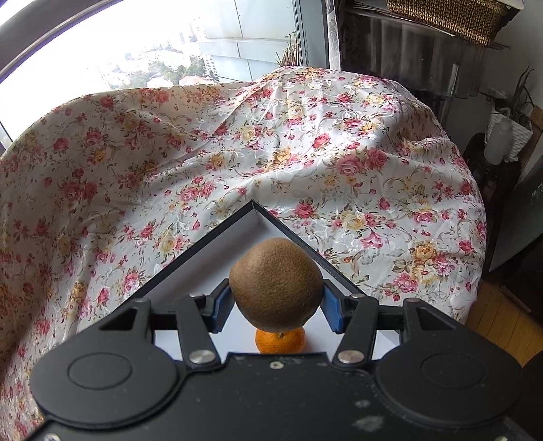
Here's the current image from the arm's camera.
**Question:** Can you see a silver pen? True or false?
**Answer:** False.

**Question:** Is a mandarin visible? True or false?
**Answer:** True.

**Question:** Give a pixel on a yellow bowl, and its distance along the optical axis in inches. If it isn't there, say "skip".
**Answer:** skip

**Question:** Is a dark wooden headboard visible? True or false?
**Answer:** False.

